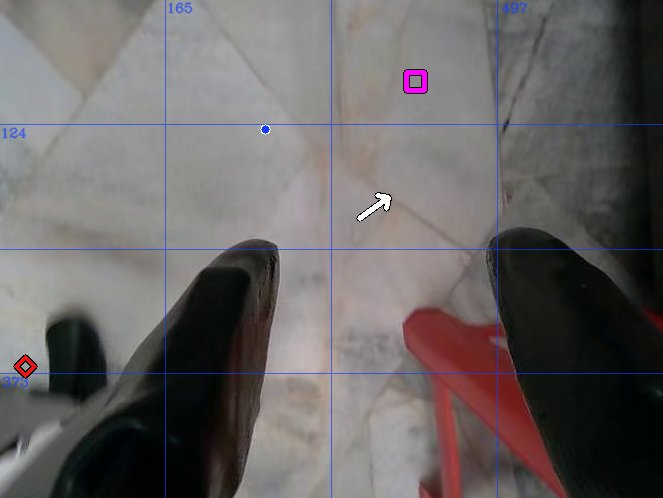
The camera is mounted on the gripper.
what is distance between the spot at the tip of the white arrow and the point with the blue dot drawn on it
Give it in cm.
21.6 centimetres
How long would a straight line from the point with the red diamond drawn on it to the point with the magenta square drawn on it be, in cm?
73.6 centimetres
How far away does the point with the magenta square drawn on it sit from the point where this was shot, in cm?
65.4 centimetres
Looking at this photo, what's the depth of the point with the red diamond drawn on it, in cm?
62.5 centimetres
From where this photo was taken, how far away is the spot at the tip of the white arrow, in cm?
66.1 centimetres
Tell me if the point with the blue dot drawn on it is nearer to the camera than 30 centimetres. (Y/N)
N
